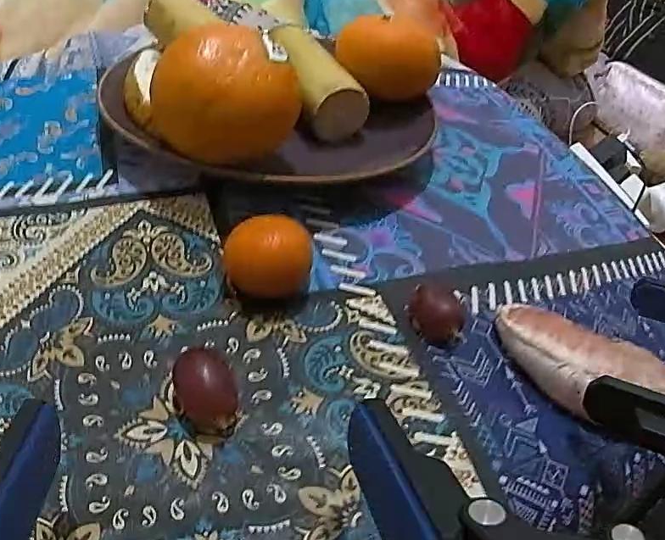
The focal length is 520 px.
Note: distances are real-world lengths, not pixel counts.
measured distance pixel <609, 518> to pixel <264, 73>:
0.222 m.
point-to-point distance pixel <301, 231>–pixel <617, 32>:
1.204 m.
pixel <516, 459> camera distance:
0.168 m.
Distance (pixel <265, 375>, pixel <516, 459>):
0.095 m.
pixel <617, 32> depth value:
1.005 m.
